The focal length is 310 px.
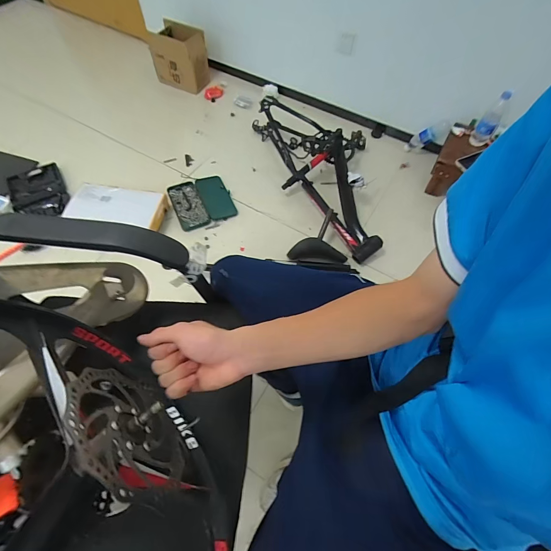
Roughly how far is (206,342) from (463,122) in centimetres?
167.3

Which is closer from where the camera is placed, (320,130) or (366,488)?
(366,488)

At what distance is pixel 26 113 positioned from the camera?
150.7cm

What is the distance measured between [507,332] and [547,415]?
6.7 cm

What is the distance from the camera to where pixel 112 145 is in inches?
60.20

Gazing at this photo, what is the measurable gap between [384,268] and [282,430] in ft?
2.336

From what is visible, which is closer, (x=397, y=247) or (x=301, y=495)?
(x=301, y=495)

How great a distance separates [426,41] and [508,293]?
1.136 m

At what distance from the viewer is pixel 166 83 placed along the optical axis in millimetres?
1694

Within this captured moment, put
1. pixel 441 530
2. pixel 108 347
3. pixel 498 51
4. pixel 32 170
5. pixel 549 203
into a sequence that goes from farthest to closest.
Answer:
pixel 32 170 > pixel 498 51 > pixel 108 347 > pixel 441 530 > pixel 549 203

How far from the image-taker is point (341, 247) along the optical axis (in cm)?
123.6

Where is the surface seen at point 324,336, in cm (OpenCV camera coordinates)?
(5.8, 7.3, 37.3)

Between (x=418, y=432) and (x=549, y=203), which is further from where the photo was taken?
(x=418, y=432)

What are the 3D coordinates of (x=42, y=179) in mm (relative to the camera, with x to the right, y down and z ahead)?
(-973, -402, 1304)

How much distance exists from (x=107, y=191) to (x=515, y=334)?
4.398 ft

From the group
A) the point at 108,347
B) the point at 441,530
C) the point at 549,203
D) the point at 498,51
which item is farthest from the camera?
the point at 498,51

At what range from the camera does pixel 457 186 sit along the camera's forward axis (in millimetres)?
314

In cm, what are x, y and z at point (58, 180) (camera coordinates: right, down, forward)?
(-91.1, -39.9, 131.2)

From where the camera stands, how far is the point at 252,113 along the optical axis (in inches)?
62.45

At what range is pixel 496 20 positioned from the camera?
1.045 m

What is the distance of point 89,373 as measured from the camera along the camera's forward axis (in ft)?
1.086

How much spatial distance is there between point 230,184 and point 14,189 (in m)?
0.878

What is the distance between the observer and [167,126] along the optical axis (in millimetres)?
1654
